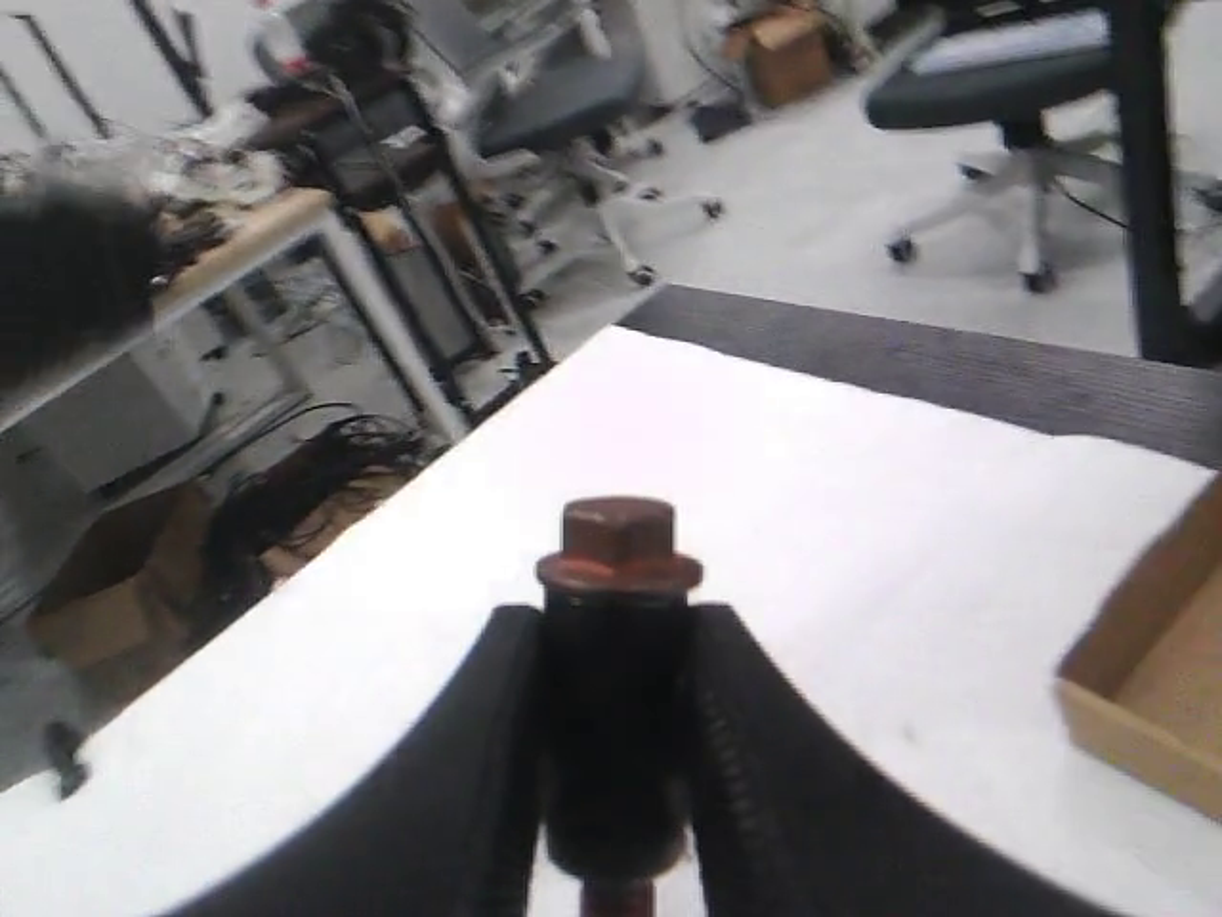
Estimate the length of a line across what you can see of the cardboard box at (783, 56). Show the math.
Real span ≈ 28.2 cm
Edges: (746, 73), (823, 38)
Apparent span = √((823 - 746)² + (73 - 38)²) = 85 px
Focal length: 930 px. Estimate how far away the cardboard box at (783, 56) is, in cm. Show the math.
Distance from the camera = focal length × real span / apparent span = 930 × 28.2 / 85 = 308.5 cm
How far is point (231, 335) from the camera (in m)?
3.37
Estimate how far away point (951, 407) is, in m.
0.56
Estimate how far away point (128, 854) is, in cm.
54.5
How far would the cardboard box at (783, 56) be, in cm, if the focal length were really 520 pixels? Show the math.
Distance from the camera = focal length × real span / apparent span = 520 × 28.2 / 85 = 172.5 cm
